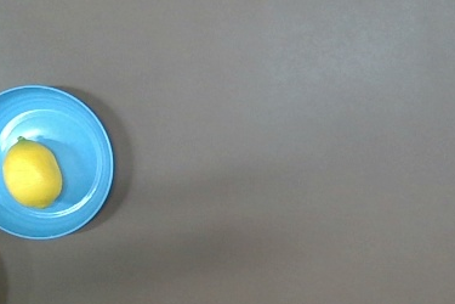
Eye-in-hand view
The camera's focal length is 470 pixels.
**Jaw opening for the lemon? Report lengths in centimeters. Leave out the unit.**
7.8

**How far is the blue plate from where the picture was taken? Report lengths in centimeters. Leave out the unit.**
60.8

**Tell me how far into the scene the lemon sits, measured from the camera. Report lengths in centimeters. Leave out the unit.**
56.2

